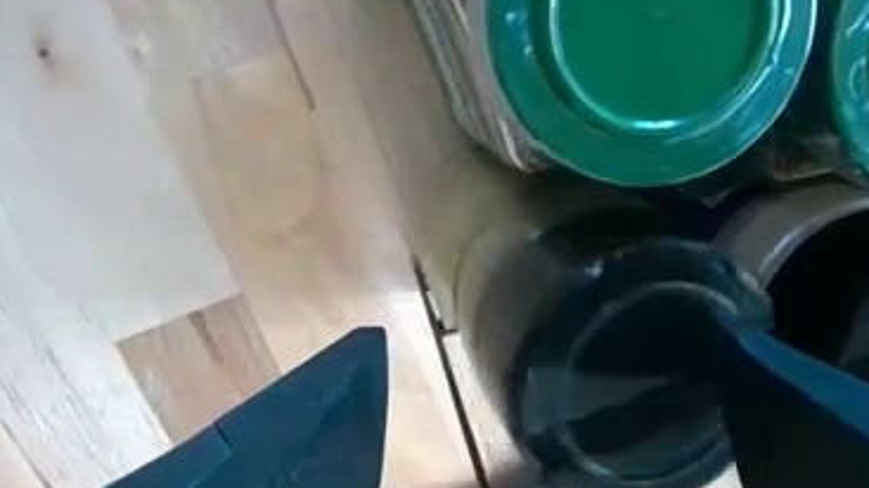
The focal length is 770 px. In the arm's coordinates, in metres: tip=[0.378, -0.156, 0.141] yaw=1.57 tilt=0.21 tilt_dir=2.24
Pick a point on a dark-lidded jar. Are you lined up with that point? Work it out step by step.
Dark-lidded jar: pixel (635, 389)
Where the gripper would land: (562, 357)
Gap right in the image ≈ 0.011 m
Gap up in the image ≈ -0.005 m
Image right, in the arm's axes = (cos(yaw), sin(yaw)) = (cos(1.57), sin(1.57)) = (0.001, 1.000)
Image up, in the arm's axes = (-sin(yaw), cos(yaw)) = (-1.000, 0.001)
Move = gap right × image right + gap up × image up = 0.011 × (0.001, 1.000) + (-0.005) × (-1.000, 0.001) = (0.005, 0.011) m
New position = tip + move = (0.378, -0.156) + (0.005, 0.011) = (0.383, -0.145) m
Length of the move = √(0.005² + 0.011²) = 0.012 m
Lined up (within 0.02 m)? 0.012 < 0.02, so yes
